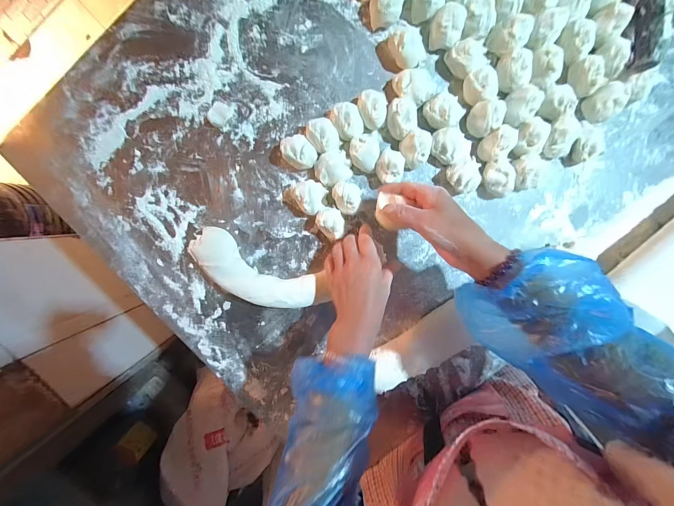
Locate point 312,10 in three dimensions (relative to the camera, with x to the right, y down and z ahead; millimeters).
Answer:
(-36, -350, 412)

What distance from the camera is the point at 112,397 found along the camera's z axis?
3.049 feet

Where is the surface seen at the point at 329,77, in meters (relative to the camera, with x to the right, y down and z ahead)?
(-0.012, -0.262, 0.426)

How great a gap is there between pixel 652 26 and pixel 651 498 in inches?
21.15

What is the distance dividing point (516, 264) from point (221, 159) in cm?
42.1

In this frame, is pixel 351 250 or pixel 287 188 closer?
pixel 351 250

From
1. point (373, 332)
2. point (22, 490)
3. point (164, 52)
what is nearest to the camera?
point (373, 332)

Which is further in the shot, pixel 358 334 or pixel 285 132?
pixel 285 132

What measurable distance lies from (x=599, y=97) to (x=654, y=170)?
0.157 m

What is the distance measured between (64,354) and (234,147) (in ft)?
2.406

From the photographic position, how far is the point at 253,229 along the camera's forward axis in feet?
1.499

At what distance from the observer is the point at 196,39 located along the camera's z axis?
1.361ft

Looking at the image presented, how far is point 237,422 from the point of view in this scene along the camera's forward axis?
96.2 cm

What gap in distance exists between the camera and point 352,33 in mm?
417

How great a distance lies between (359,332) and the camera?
1.203 ft

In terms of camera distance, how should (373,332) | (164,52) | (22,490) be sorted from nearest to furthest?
(373,332) → (164,52) → (22,490)

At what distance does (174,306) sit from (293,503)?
0.338m

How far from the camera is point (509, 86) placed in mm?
409

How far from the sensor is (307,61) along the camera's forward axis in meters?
0.422

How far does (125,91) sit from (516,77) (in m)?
0.567

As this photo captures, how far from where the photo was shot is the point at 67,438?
0.797 meters

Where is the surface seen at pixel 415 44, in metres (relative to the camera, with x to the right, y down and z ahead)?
(0.109, -0.291, 0.399)
